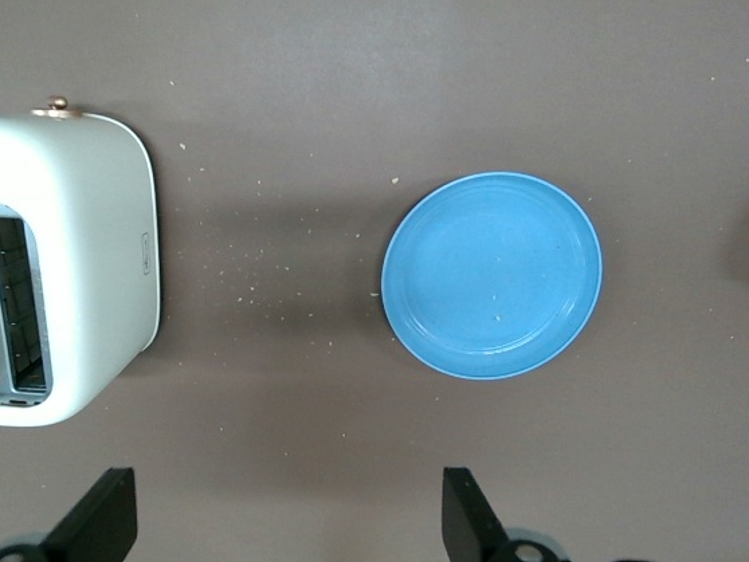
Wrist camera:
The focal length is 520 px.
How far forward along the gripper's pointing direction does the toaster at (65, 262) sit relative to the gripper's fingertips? 18.5 centimeters
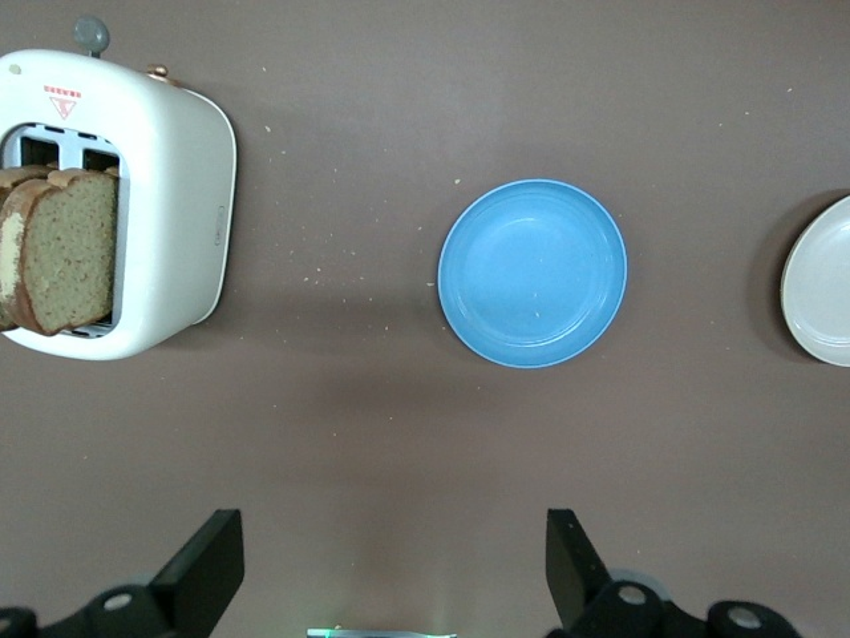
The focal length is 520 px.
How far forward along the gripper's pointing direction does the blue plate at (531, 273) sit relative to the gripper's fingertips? 39.5 centimeters
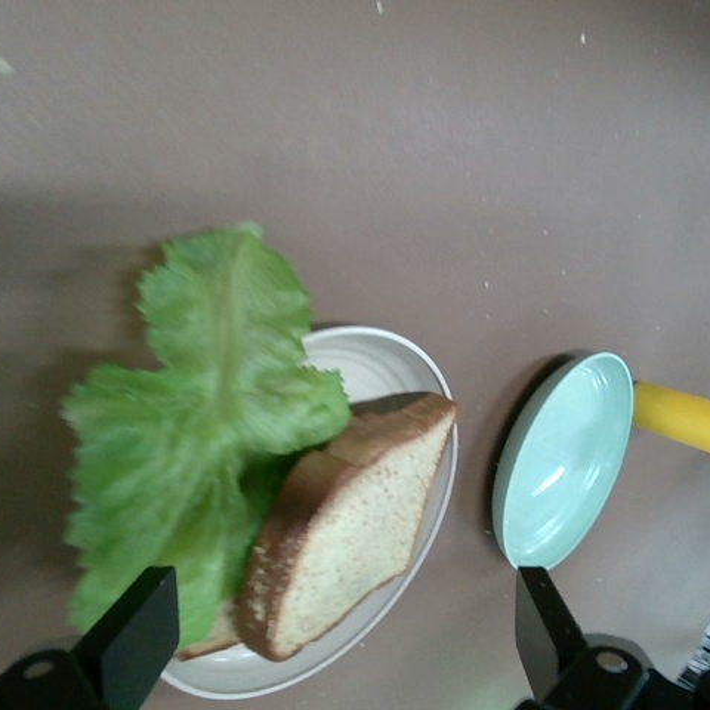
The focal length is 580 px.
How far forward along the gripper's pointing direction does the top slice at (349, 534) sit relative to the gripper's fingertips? 7.8 centimeters
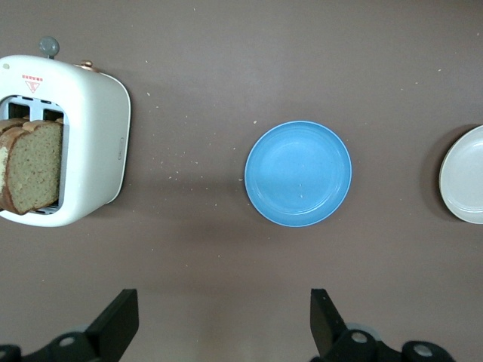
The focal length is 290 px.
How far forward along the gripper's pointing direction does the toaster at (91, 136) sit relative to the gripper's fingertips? 23.2 centimeters
